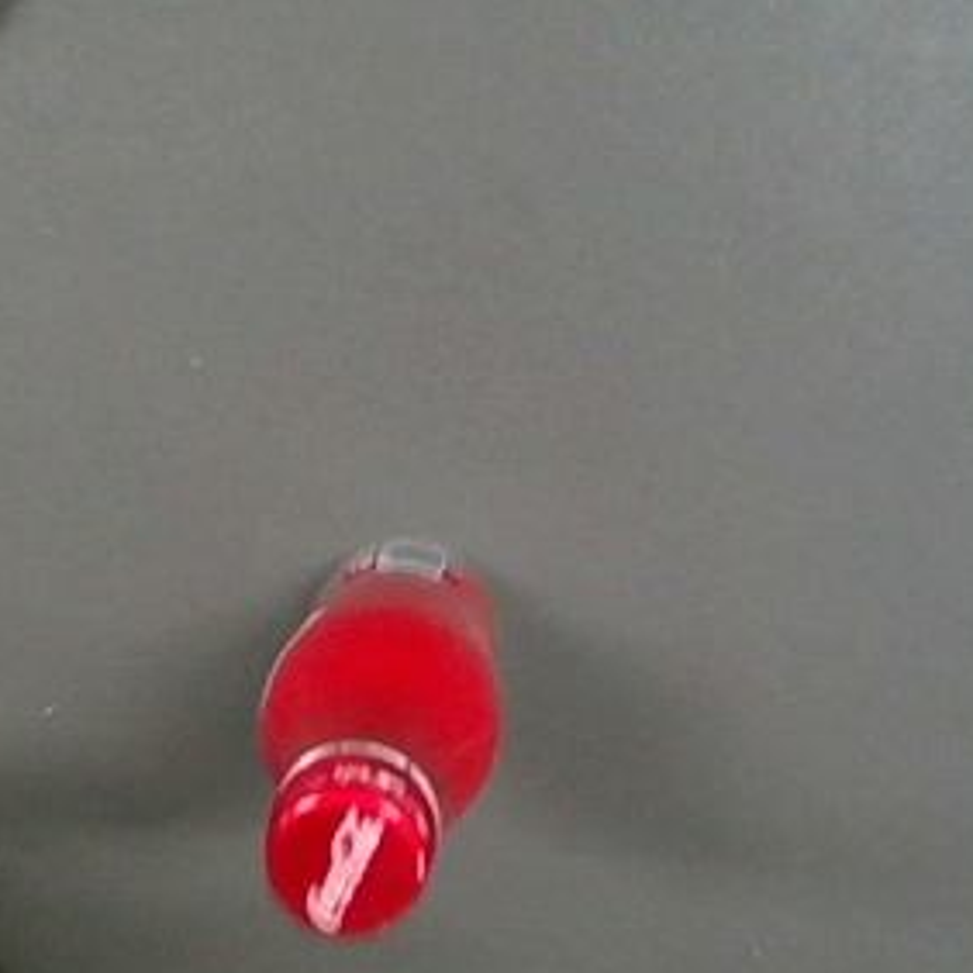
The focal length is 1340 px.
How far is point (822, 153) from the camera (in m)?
0.366
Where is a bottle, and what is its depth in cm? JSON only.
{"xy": [384, 698], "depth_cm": 25.6}
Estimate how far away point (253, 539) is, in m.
0.387
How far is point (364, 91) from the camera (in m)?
0.363
